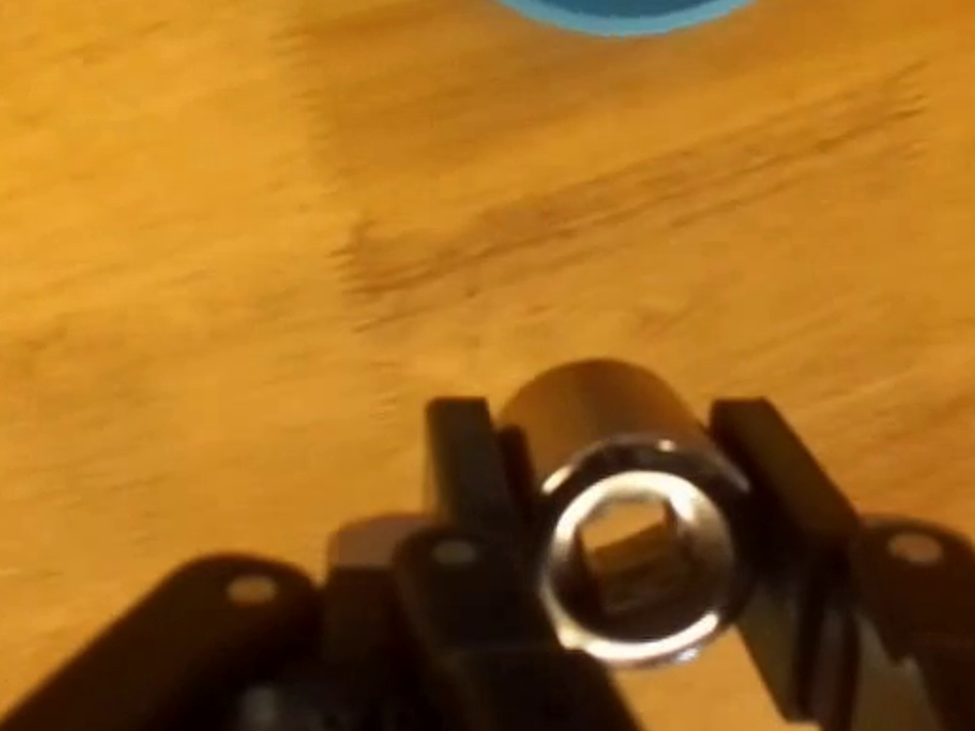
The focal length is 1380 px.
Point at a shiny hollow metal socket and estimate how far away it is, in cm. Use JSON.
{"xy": [633, 479], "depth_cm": 14.9}
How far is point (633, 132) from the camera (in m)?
0.30
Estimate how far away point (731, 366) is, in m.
0.33
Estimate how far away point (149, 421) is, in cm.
31.5
